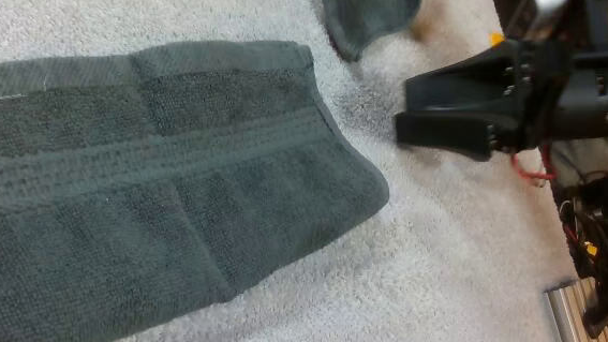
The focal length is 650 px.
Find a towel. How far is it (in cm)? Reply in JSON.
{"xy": [119, 192], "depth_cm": 32.4}
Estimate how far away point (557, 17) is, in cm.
46.3
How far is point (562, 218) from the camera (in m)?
1.19
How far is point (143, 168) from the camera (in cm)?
33.8
